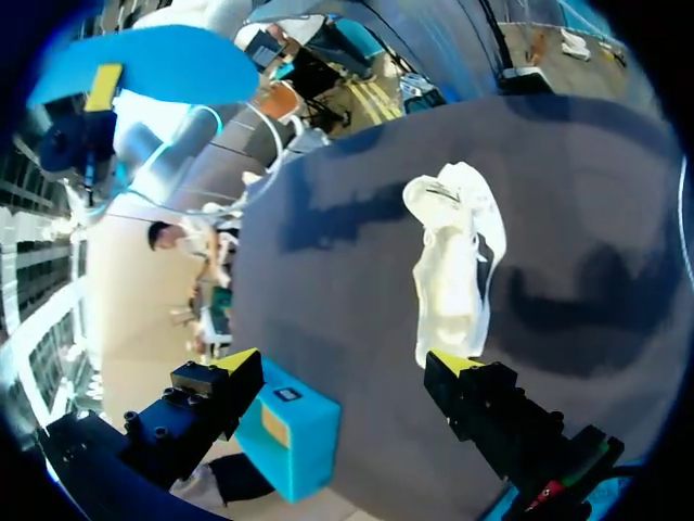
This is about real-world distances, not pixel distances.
Compute the norm of the vector from point <247, 147> to point <462, 218>. -> 1526 mm
What's the camera's distance to point <319, 348>? -> 507 mm
Point <247, 147>: more than 600 mm from the lens or not? (Y/N) -> Y
Could you estimate how far point <286, 185> is from the camera? -> 689 mm
